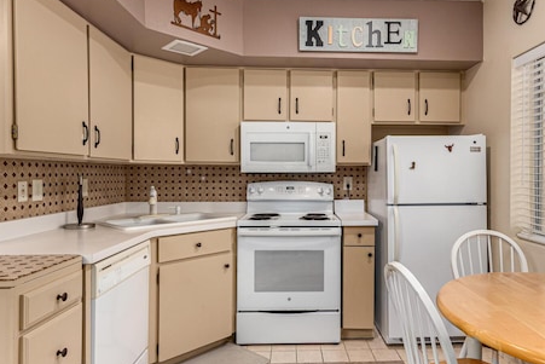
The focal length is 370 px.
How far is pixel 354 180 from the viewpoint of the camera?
3270 millimetres

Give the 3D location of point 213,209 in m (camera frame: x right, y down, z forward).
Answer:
(-0.49, 0.23, 3.30)

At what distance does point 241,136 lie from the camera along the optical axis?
2991 mm

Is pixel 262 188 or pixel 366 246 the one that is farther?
pixel 262 188

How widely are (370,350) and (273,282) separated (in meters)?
0.83

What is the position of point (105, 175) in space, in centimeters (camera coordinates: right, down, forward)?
(-126, -5, 302)

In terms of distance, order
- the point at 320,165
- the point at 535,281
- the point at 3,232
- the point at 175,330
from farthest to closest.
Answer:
the point at 320,165, the point at 175,330, the point at 3,232, the point at 535,281

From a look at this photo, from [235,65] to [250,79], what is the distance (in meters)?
0.16

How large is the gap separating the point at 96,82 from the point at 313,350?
221cm

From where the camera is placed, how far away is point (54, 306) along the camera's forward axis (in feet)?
4.91

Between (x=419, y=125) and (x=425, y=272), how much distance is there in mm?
1280

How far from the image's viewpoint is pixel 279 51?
9.06ft

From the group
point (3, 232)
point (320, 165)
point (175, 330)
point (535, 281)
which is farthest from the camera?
point (320, 165)

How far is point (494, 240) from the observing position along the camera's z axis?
8.05 feet

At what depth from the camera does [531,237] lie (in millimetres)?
2103

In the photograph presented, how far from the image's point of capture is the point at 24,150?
5.67ft

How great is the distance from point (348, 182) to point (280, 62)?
1.17 metres

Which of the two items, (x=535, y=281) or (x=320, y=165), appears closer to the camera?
(x=535, y=281)

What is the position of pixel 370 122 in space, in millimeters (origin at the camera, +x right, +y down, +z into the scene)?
(807, -487, 2978)

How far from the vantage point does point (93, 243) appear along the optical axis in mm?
1908

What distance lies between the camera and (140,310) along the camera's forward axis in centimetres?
223

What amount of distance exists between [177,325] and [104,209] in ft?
3.54

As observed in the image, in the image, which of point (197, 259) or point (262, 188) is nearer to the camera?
point (197, 259)
